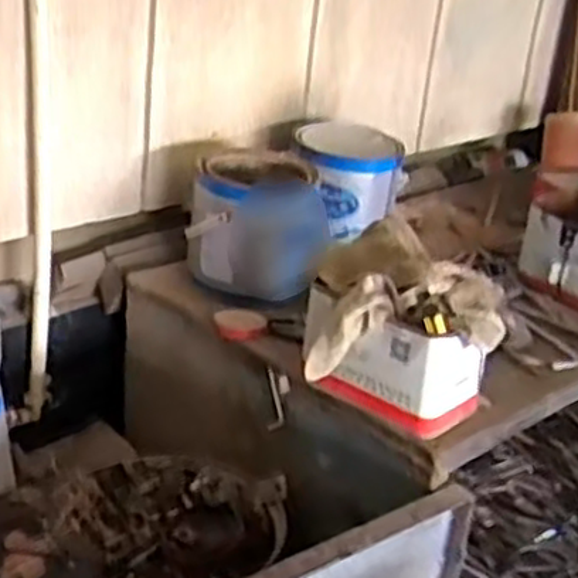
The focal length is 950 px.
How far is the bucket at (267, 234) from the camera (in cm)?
123.4
